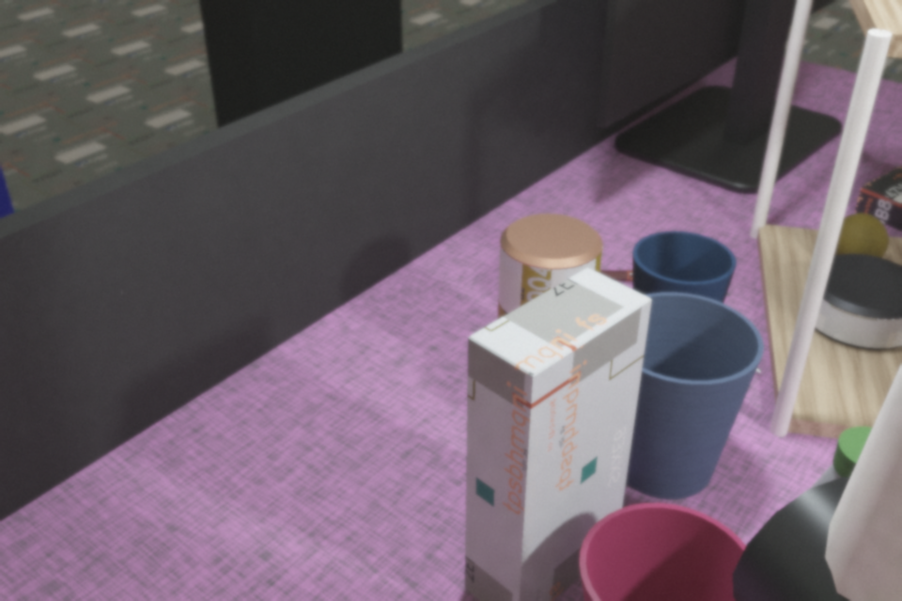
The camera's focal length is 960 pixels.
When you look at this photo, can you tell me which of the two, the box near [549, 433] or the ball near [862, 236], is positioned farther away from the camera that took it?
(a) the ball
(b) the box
a
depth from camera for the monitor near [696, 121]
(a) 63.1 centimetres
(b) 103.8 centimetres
b
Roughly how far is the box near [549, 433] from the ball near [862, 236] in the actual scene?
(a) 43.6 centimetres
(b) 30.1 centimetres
a
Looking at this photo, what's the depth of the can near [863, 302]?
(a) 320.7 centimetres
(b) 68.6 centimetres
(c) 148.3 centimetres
b
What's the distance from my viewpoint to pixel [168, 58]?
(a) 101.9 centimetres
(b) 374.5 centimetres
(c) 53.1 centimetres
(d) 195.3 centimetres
b
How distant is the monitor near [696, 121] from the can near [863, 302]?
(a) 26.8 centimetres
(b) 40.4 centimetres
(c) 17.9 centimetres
b
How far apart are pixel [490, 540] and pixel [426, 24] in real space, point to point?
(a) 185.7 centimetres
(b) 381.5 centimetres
b
